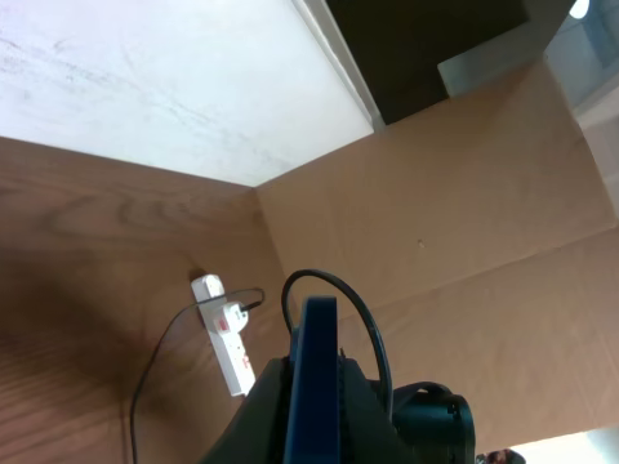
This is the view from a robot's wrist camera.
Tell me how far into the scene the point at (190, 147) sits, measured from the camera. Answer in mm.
The depth is 724 millimeters.

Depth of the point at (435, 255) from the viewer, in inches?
I'd say 38.8 inches.

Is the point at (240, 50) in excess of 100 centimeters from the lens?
No

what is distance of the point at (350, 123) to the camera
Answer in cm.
89.5 centimeters from the camera.

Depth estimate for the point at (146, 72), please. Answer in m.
It's about 0.462 meters away.

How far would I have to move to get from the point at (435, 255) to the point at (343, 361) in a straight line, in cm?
It comes to 94.5 centimeters.

